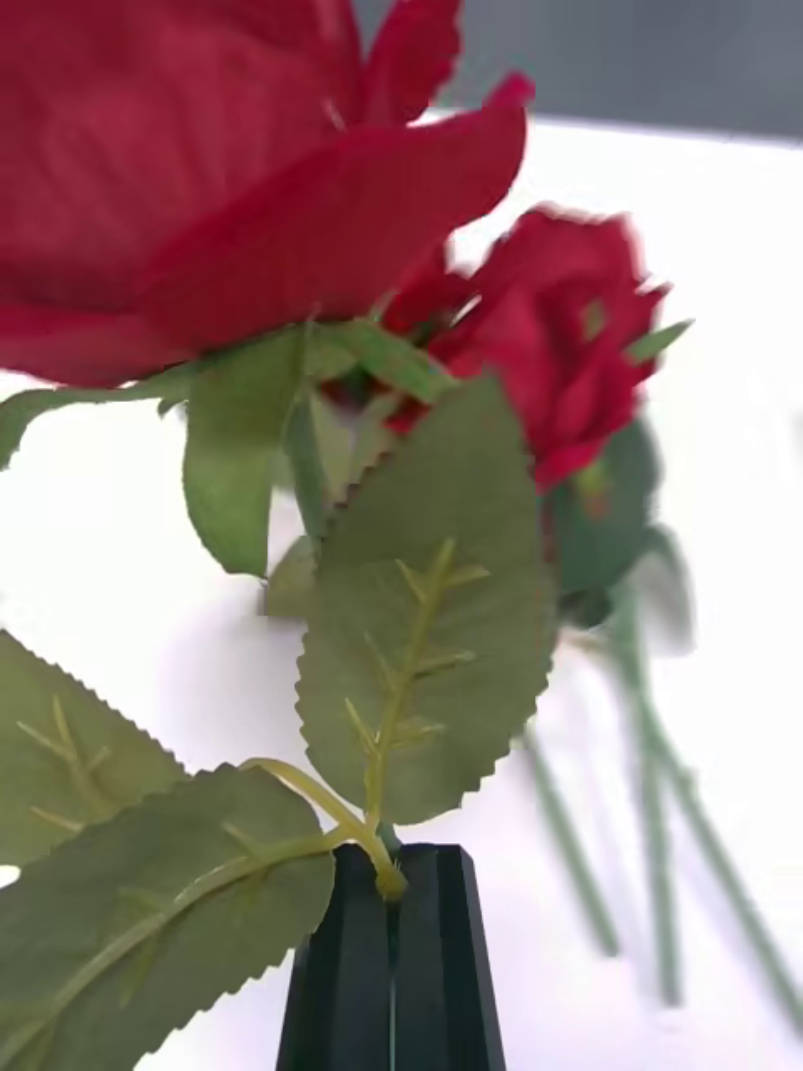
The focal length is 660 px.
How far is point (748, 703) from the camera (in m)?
0.291
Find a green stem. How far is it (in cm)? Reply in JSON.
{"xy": [626, 641], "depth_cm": 28.0}
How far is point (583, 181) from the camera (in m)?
0.368
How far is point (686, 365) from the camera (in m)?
0.344
